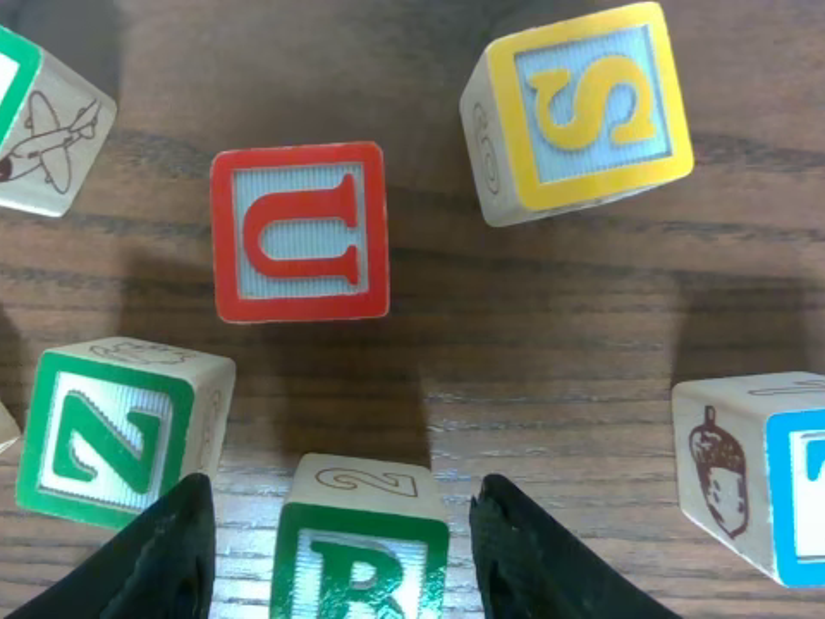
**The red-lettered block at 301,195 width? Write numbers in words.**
Three centimetres.

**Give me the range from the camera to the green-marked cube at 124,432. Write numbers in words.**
Ten centimetres.

